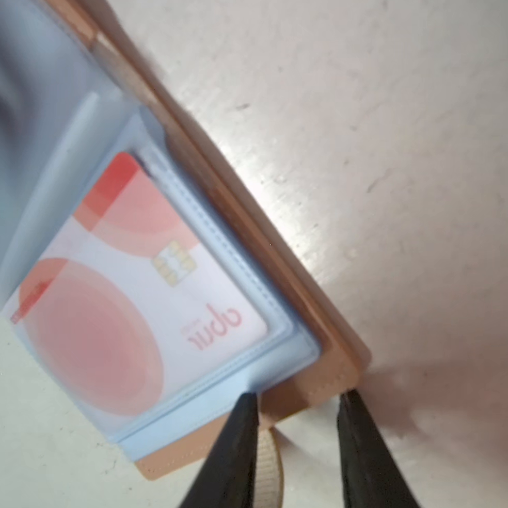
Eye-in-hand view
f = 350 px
Q1. In the image, is the pale card at column 144, row 290 down or up with respect to the loose sleeve pages at column 0, row 118?
A1. Down.

Q2. in this photo, which way does the pale card at column 144, row 290 have to slide to end up at the loose sleeve pages at column 0, row 118: right or left?
A2. Left.

